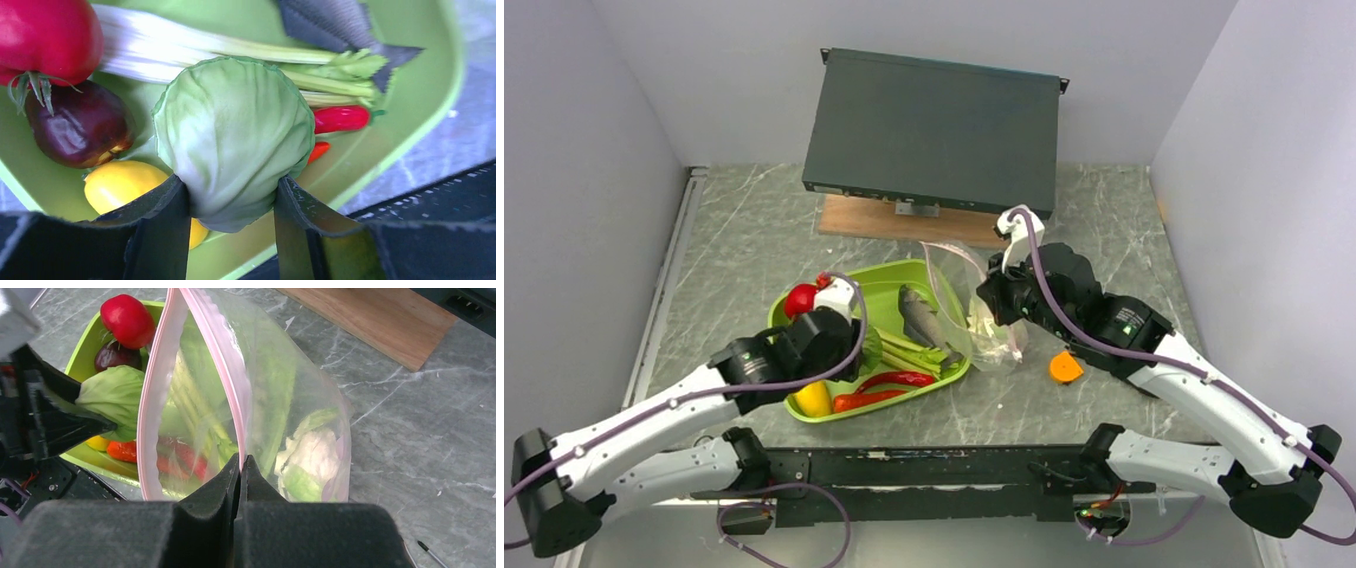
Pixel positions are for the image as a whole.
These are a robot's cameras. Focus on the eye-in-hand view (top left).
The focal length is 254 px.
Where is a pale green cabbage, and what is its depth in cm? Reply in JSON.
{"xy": [233, 134], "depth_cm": 11.1}
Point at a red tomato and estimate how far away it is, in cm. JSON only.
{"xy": [46, 34], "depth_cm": 14.3}
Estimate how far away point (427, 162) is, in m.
0.30
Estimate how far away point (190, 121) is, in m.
0.11
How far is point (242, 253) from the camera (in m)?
0.22
